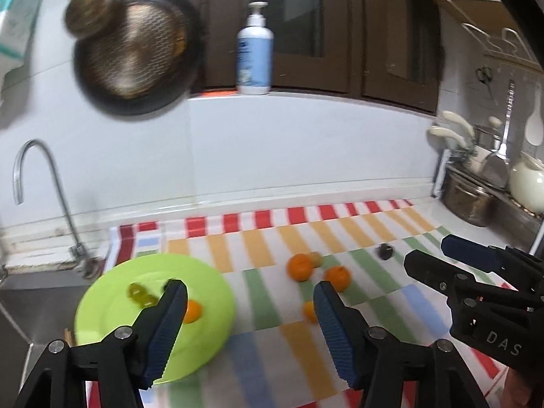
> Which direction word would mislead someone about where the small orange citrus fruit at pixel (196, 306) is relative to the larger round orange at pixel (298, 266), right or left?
right
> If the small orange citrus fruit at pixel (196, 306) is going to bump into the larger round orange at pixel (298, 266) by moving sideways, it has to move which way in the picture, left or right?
right
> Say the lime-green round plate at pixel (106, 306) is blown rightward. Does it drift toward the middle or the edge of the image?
the middle
